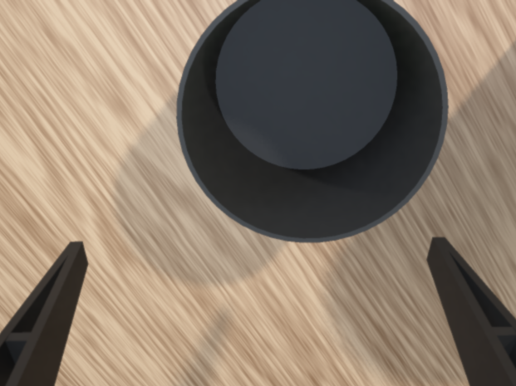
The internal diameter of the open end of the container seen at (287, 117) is 2.4 inches.
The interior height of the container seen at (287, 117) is 2.2 inches.
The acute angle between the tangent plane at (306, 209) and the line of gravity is 0 degrees.
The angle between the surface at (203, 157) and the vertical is 0 degrees.
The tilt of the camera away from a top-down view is 21 degrees.
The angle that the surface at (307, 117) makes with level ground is 0 degrees.
